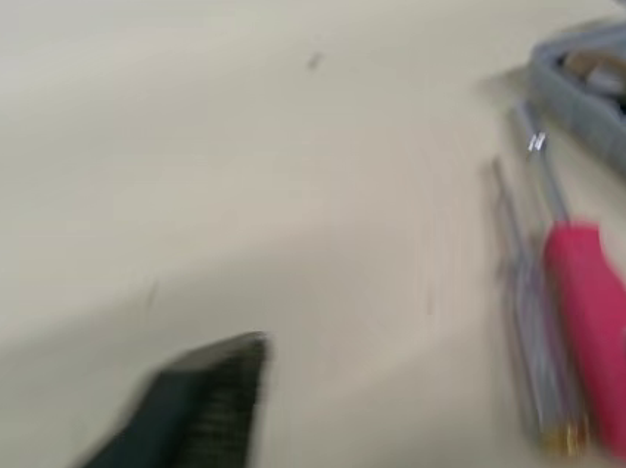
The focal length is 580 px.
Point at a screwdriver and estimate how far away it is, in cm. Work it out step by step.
Position in the image: (594, 299)
Opposite edges: (554, 293), (617, 273)
Size in the image = sqrt((617 - 554)^2 + (293 - 273)^2) = 66 px
Real size ≈ 2.0 cm
Depth = focal length * real size / size in the image = 580 * 2.0 / 66 = 17.6 cm
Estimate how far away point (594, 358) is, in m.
0.164
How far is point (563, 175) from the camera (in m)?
0.234
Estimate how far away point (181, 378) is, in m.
0.074
